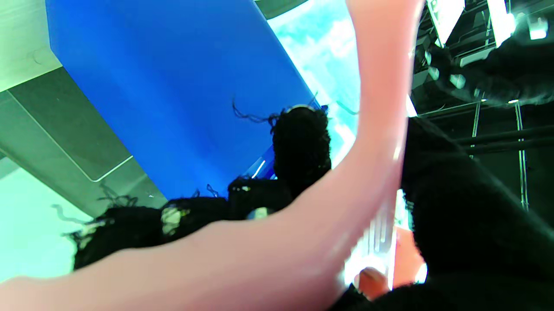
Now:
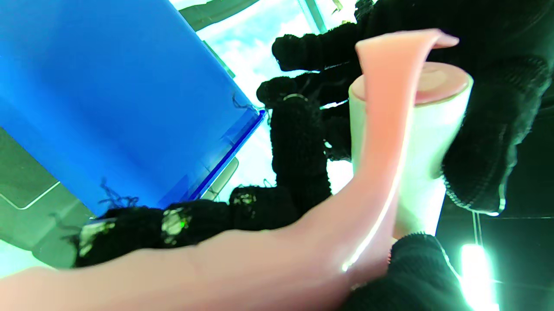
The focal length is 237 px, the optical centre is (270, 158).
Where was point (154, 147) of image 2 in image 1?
[232, 132]
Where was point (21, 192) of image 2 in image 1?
[95, 166]
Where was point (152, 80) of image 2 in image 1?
[233, 69]
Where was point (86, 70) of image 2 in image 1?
[181, 54]
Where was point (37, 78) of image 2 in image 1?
[142, 59]
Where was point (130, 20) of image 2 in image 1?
[217, 11]
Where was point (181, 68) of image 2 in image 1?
[257, 58]
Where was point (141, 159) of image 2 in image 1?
[221, 142]
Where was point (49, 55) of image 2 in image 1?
[153, 39]
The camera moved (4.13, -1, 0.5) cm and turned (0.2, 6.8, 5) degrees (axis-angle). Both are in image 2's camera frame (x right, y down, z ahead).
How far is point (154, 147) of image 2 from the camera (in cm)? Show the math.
In image 1: (232, 132)
Lens distortion: small
Without the rotation = (232, 132) rotated by (-0.2, -6.8, -5) degrees = (200, 137)
Shift in x = 200 - 154 = 46 px
Pixels from centre = 200 - 270 = -70 px
Depth = (focal length * move right - pixels from centre * move ahead) / shift = (237 * 4.13 - (-70) * 0.5) / 46 = (978.81 - (-35)) / 46 = 1013.81 / 46 = 22.0 cm
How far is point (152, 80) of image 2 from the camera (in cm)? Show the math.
In image 1: (233, 69)
Lens distortion: small
Without the rotation = (233, 69) rotated by (-0.2, -6.8, -5) degrees = (196, 72)
Shift in x = 196 - 152 = 44 px
Pixels from centre = 196 - 270 = -74 px
Depth = (focal length * move right - pixels from centre * move ahead) / shift = (237 * 4.13 - (-74) * 0.5) / 44 = (978.81 - (-37)) / 44 = 1015.81 / 44 = 23.1 cm
